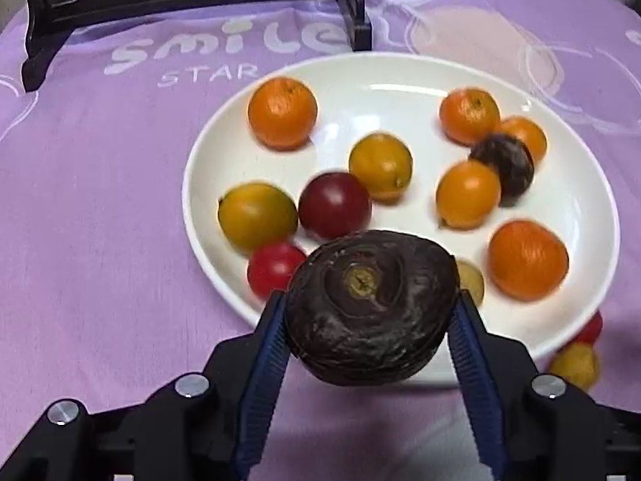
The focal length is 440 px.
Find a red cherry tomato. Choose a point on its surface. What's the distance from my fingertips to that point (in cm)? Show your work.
Where the fingertips would meet: pixel (367, 309), depth ≈ 13.1 cm
Red cherry tomato: pixel (273, 264), depth ≈ 19.3 cm
Ahead = object depth - fingertip depth = 19.3 - 13.1 = 6.2 cm
Right of the fingertips ≈ -4.2 cm
Down from the fingertips ≈ -0.3 cm
Straight-line distance = √(ahead² + right² + down²) = √(6.2² + (-4.2)² + (-0.3)²) = 7.5 cm
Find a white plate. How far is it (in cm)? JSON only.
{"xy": [365, 95], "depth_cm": 32.7}
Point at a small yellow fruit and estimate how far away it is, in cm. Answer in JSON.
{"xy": [576, 361], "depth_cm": 18.4}
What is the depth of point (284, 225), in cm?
21.5
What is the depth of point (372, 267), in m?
0.109
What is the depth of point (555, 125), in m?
0.296
